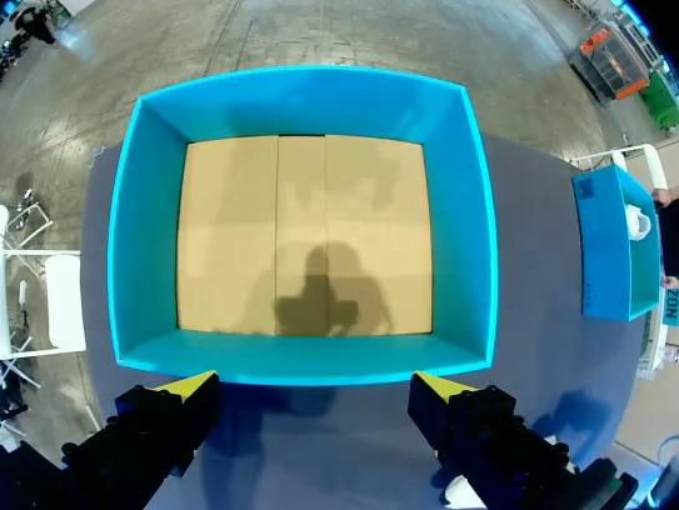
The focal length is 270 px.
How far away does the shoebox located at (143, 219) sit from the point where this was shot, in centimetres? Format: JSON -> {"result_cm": 23.9}
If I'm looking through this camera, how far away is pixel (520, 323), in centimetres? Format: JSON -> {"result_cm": 36.6}
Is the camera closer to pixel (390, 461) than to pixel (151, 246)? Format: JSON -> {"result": false}
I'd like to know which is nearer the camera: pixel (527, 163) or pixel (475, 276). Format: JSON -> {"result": "pixel (475, 276)"}
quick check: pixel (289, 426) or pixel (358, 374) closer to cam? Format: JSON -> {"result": "pixel (358, 374)"}
